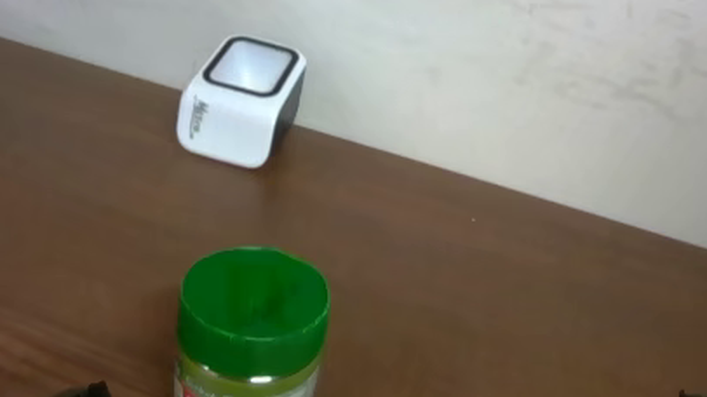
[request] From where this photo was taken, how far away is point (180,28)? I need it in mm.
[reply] 650
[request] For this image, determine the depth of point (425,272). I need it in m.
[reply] 0.444
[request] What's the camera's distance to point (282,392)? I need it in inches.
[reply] 9.6
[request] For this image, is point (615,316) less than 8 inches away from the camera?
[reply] nope
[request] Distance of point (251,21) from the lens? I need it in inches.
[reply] 24.6
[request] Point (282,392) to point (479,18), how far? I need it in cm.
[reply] 44.1
